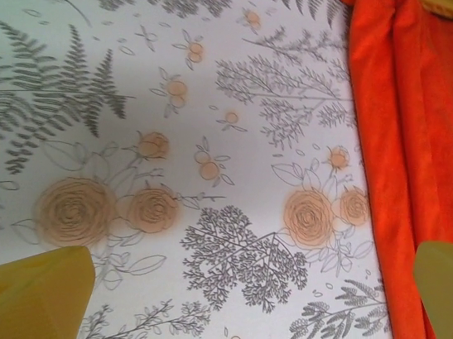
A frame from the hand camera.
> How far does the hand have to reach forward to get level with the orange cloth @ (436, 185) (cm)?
15.1 cm in the pointing direction.
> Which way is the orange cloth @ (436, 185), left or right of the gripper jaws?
Right, that's it.
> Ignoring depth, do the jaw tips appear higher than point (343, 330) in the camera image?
Yes.
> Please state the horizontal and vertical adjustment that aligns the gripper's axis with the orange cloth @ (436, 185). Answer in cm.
Move 15.3 cm to the right and 7.5 cm down.
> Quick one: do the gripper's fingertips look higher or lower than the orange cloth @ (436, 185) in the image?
In the image, the gripper's fingertips appear lower than the orange cloth @ (436, 185).
